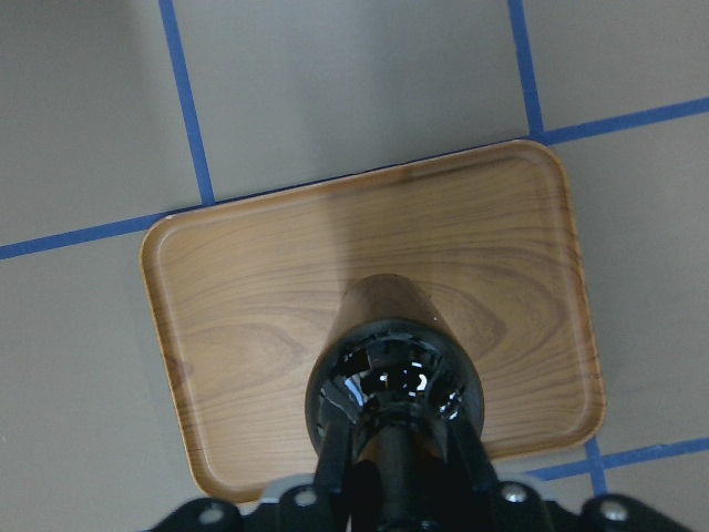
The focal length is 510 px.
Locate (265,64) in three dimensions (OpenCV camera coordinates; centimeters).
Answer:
(-6.8, -14.5, 37.1)

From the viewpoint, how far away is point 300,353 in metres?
0.39

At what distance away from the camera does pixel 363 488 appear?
13.7 centimetres

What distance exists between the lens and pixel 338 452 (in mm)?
138

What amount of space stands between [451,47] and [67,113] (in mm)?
287

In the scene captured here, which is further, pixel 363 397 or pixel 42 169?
pixel 42 169

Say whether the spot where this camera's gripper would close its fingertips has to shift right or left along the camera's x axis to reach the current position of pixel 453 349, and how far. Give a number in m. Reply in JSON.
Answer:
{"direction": "right", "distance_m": 0.026}

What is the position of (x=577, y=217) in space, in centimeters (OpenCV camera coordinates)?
(15.7, -3.4, 36.8)

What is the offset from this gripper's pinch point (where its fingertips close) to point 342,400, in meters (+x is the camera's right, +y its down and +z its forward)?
(-0.018, -0.007, 0.034)

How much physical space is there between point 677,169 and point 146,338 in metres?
0.41

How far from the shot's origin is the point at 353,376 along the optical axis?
19.8cm

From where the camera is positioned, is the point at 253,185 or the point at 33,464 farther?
the point at 33,464

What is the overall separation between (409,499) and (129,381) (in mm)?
333

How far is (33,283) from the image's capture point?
15.49 inches

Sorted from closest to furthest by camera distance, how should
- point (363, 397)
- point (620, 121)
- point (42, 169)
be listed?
point (363, 397), point (620, 121), point (42, 169)

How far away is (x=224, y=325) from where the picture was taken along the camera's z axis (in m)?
0.39

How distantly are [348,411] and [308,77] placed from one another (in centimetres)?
26.3

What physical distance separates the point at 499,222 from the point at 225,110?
215 mm

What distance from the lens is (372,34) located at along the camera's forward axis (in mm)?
365

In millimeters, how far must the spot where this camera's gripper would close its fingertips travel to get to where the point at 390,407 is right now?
20

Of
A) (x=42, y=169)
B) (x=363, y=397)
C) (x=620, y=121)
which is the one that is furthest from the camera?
(x=42, y=169)

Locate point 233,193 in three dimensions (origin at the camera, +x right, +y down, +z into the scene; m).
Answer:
(-0.094, -0.053, 0.380)

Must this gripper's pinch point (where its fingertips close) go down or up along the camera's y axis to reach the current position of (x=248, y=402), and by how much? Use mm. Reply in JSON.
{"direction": "down", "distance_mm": 47}

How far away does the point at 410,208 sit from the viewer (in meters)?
0.37

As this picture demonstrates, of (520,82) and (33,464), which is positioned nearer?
(520,82)

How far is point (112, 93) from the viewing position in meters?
0.38

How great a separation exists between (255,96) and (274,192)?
0.231 ft
